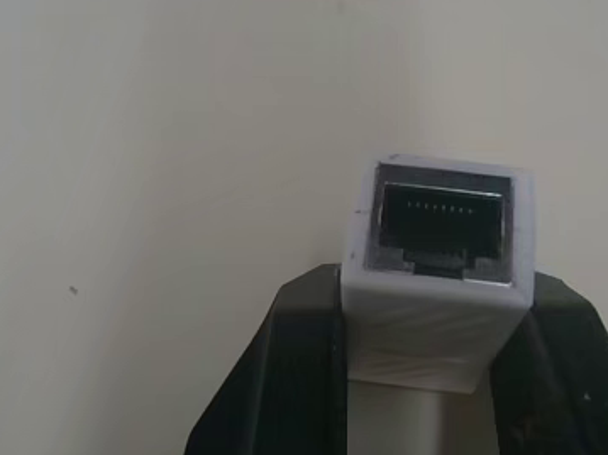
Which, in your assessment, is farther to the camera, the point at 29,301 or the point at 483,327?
the point at 29,301

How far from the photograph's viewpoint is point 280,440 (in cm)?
6.3

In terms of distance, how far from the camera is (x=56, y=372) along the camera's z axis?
0.325 ft

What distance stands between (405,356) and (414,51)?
2.34 inches

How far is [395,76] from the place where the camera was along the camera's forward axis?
0.118m

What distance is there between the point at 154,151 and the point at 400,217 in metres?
0.052

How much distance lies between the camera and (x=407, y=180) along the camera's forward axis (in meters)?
0.079

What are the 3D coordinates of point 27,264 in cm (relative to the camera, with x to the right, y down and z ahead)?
(-4.2, 0.6, 10.6)

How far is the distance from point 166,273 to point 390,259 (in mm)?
42

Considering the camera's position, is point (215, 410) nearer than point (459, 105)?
Yes

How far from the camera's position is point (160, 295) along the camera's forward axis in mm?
103

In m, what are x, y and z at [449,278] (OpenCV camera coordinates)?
(0.016, 0.006, 0.075)

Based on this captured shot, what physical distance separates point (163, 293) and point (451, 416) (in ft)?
0.151

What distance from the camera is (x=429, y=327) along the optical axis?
79 millimetres

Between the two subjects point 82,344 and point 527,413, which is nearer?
point 527,413

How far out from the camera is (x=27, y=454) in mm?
94

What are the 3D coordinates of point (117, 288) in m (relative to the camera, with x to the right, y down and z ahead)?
(-0.028, 0.009, 0.104)

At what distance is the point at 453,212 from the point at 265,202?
0.127 ft

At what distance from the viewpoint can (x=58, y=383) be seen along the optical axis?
0.322ft

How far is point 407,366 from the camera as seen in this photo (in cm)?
8.9
